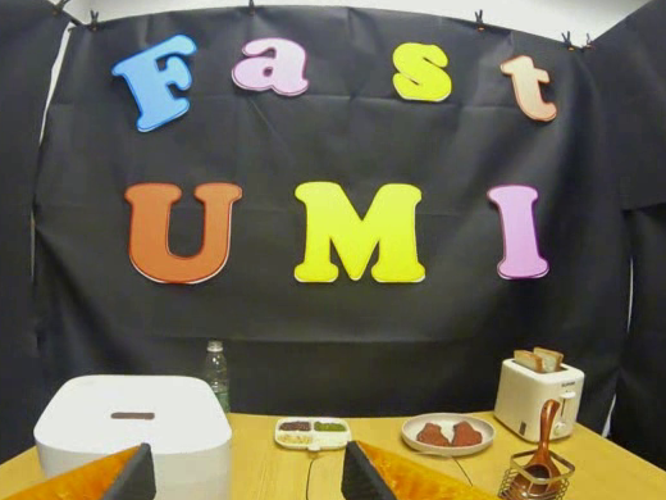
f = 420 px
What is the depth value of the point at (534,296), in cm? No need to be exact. 105 cm
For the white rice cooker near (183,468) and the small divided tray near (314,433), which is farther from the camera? the small divided tray
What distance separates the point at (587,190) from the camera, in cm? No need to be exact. 103 cm
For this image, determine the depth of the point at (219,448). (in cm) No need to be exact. 35 cm
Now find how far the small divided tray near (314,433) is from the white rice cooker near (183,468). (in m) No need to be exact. 0.47 m
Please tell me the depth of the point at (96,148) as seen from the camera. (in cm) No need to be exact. 98 cm
